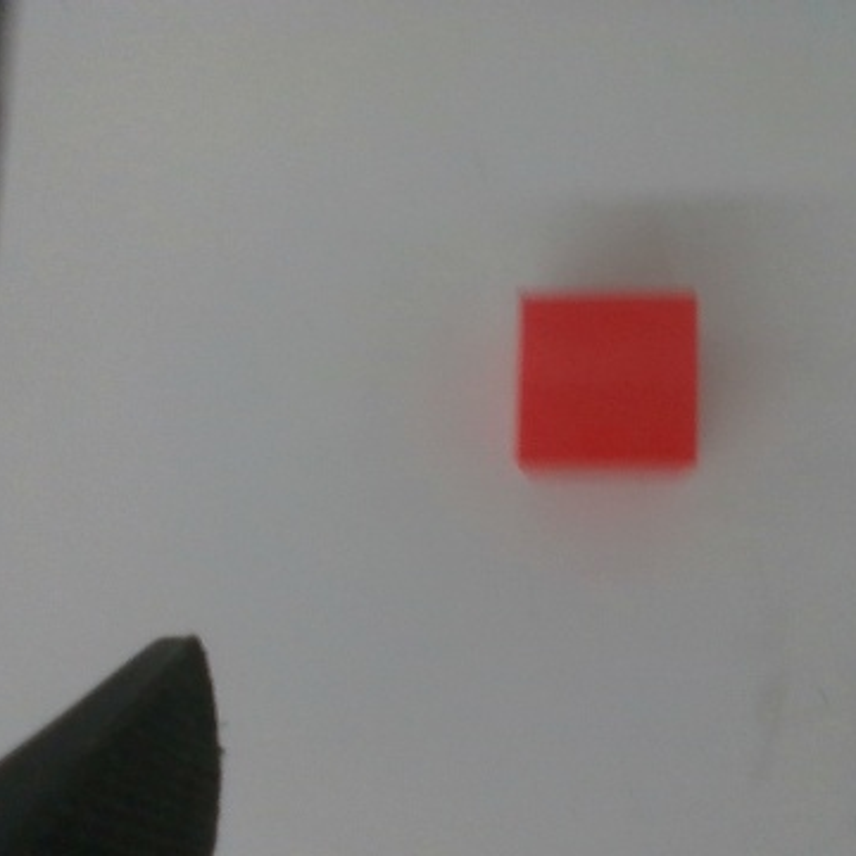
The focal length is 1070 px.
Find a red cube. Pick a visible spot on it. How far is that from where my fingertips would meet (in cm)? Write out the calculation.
Where the fingertips would meet: pixel (563, 691), depth: about 11.9 cm
Red cube: pixel (609, 341), depth: about 29.5 cm
Ahead = object depth - fingertip depth = 29.5 - 11.9 = 17.6 cm
Right of the fingertips: about 1.8 cm
Down from the fingertips: about -5.4 cm
Straight-line distance = sqrt(ahead^2 + right^2 + down^2) = sqrt(17.6^2 + 1.8^2 + (-5.4)^2) = 18.5 cm
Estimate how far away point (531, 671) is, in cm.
33.4
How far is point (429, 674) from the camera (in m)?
0.337
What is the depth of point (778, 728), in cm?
32.6
